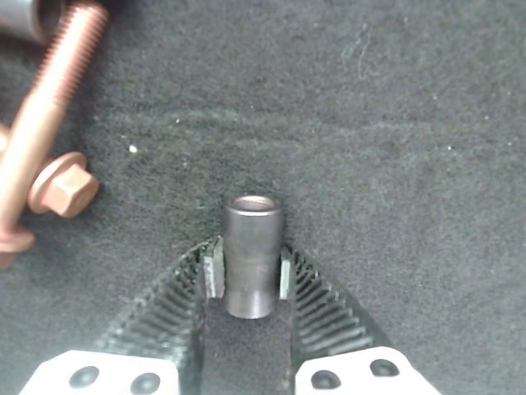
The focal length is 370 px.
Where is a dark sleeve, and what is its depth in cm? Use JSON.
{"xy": [252, 223], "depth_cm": 10.3}
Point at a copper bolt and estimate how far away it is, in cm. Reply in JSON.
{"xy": [46, 108], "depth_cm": 9.5}
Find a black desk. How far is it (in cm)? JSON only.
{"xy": [394, 123], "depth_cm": 10.6}
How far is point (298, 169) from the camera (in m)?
0.112
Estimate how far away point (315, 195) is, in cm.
11.5
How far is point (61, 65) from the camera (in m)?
0.094
